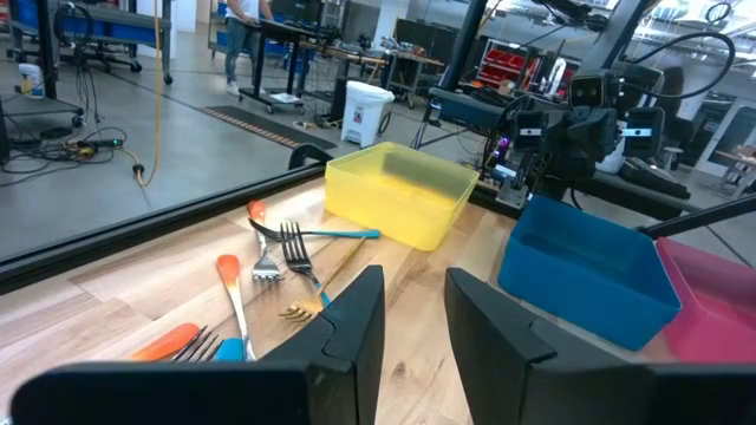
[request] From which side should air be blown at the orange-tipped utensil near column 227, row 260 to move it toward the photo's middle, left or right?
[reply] Left.
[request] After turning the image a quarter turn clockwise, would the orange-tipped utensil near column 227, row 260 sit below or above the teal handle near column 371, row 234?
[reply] Above.
